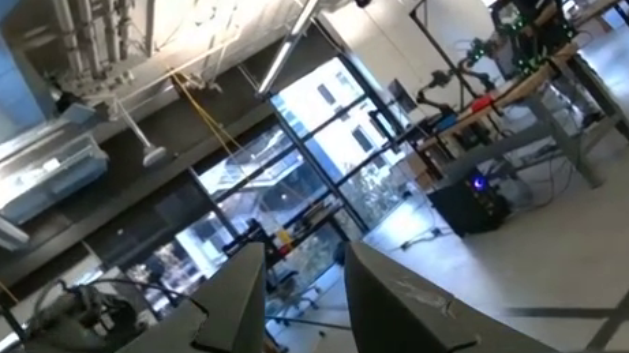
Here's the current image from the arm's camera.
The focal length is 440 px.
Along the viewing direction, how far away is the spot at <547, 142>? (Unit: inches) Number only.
145
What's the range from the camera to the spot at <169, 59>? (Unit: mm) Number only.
4228
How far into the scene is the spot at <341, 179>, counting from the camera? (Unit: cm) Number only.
504
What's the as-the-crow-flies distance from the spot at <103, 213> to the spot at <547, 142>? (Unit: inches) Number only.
163
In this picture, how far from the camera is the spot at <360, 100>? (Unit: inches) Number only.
205
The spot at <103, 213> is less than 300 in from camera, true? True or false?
True
